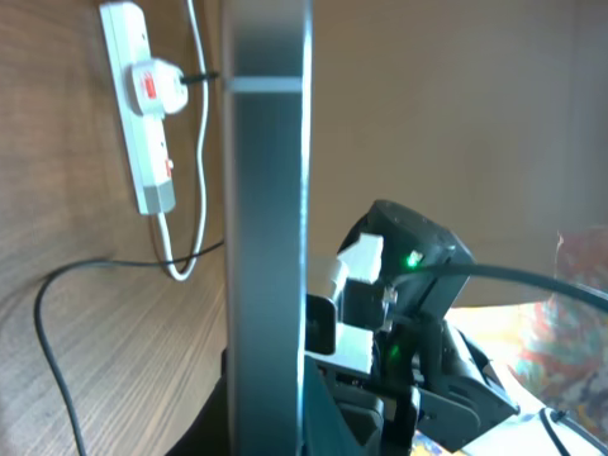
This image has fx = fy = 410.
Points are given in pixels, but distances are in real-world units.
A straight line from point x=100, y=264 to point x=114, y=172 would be 8.9 centimetres long.
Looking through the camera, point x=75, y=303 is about 29.8 centimetres away.
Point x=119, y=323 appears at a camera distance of 36.1 centimetres.
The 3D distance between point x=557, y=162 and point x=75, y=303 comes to 86.8 centimetres.
